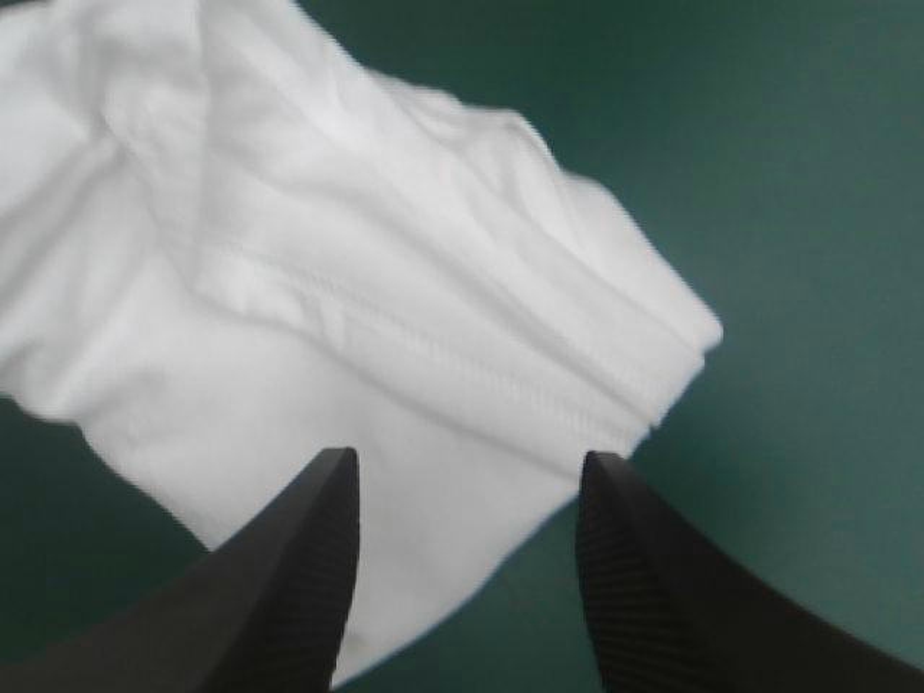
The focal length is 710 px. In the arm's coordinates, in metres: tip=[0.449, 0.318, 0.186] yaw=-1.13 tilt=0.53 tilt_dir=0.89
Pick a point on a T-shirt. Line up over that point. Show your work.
T-shirt: at (334, 303)
Where the gripper would land: (535, 459)
Gap right in the picture ~ -0.061 m
Gap up in the picture ~ 0.044 m
Picture right, in the arm's axes = (cos(yaw), sin(yaw)) = (cos(-1.13), sin(-1.13)) = (0.427, -0.904)
Picture up, in the arm's axes = (-sin(yaw), cos(yaw)) = (0.904, 0.427)
Move = gap right * picture right + gap up * picture up = -0.061 * (0.427, -0.904) + 0.044 * (0.904, 0.427) = (0.014, 0.074) m
New position = tip + move = (0.449, 0.318) + (0.014, 0.074) = (0.463, 0.392) m
Distance to move = sqrt(0.014**2 + 0.074**2) = 0.075 m
Lined up before moving (within 0.02 m)? 0.075 >= 0.02, so no
